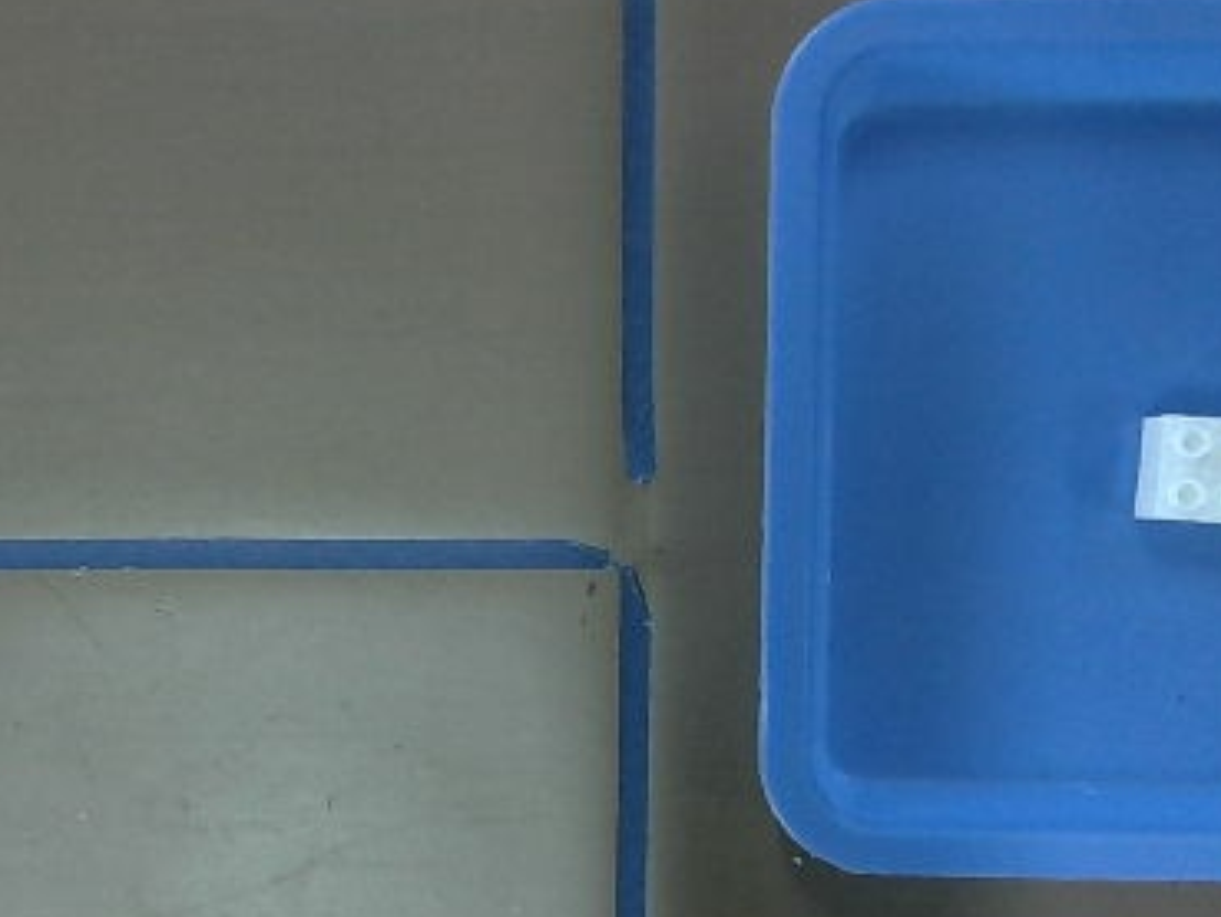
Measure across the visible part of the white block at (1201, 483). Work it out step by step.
Actual span ~ 3.1 cm
Endpoints: (1200, 520), (1205, 418)
Apparent span = sqrt((1205 - 1200)**2 + (520 - 418)**2) = 102 px
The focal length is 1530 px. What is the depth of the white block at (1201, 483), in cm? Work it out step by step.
Depth = focal length * actual span / apparent span = 1530 * 3.1 / 102 = 46.5 cm
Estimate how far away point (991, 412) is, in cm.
49.5
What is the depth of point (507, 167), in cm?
49.9
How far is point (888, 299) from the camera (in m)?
0.493
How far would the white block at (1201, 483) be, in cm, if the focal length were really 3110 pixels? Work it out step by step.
Depth = focal length * actual span / apparent span = 3110 * 3.1 / 102 = 94.5 cm
